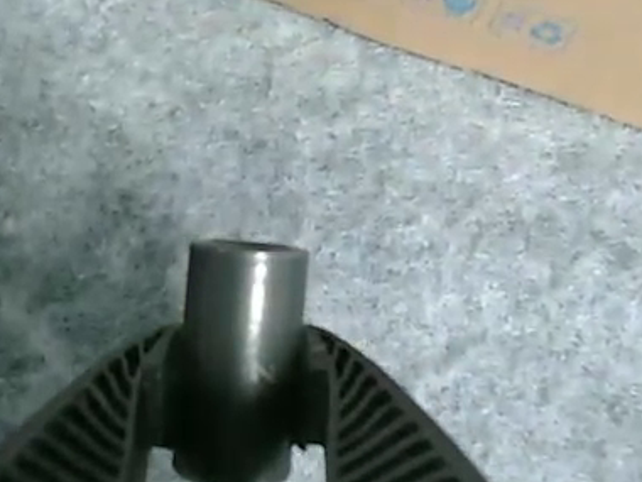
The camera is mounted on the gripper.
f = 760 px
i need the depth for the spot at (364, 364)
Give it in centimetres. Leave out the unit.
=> 11.5
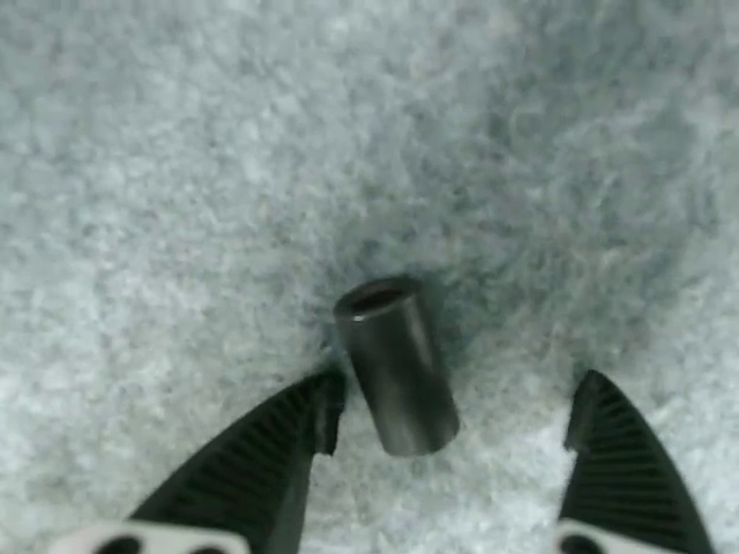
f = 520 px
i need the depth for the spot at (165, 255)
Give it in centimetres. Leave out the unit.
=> 10.6
